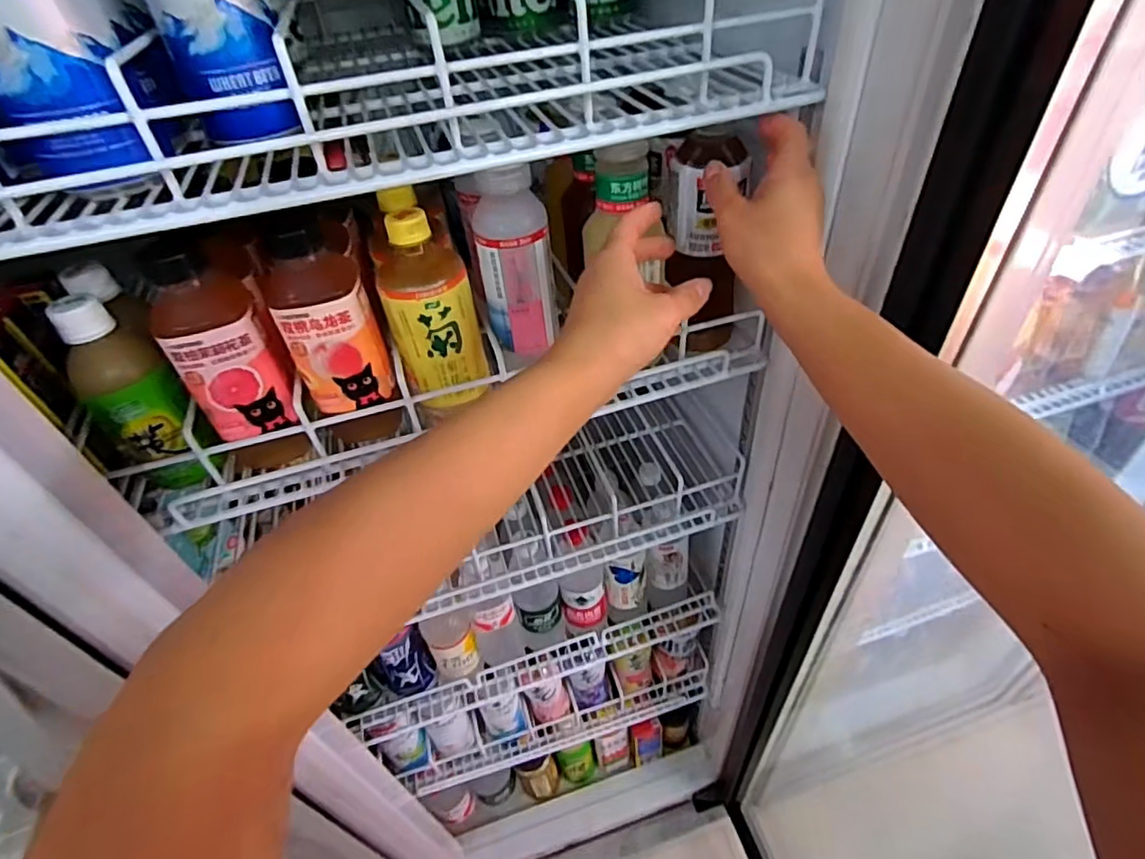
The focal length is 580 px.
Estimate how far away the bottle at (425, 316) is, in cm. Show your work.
Opposite edges: (400, 211), (461, 409)
Real span ~ 16.6 cm
Span in the image = sqrt((461 - 400)**2 + (409 - 211)**2) = 207 px
Distance from the camera = focal length * real span / span in the image = 580 * 16.6 / 207 = 46.5 cm
